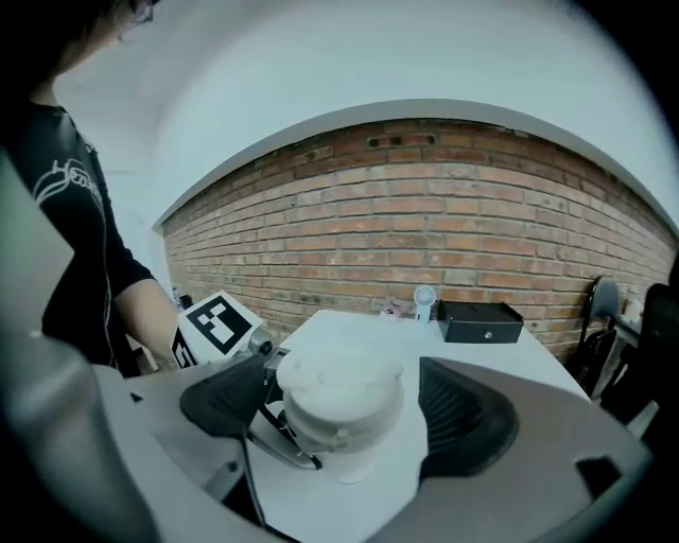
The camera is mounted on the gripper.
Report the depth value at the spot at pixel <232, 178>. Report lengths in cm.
68.9 cm

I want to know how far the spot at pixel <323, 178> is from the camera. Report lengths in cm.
53.9 cm

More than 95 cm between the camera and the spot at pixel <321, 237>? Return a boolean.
false

